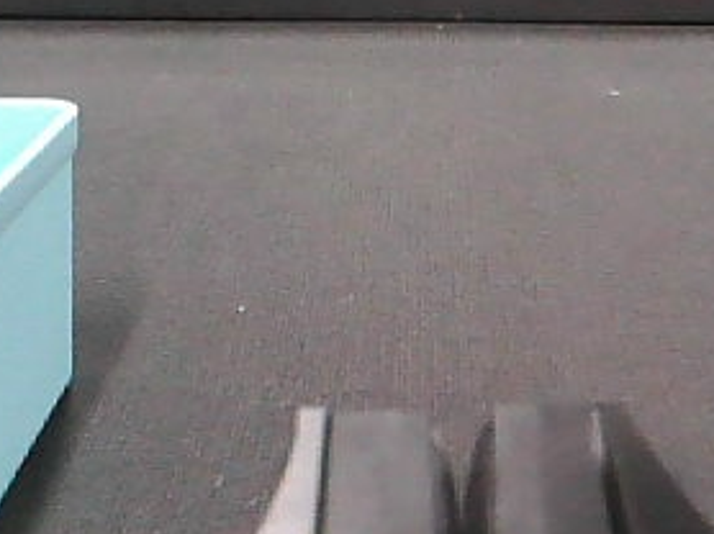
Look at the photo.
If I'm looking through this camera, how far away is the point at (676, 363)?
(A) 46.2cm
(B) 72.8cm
(A)
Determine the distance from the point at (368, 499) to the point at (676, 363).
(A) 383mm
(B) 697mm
(A)
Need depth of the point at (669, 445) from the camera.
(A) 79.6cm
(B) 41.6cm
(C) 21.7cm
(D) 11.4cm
(B)
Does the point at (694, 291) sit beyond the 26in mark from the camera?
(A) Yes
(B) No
(B)
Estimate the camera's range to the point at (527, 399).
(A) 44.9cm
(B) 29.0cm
(A)
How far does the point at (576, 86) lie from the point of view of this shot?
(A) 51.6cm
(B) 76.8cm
(B)
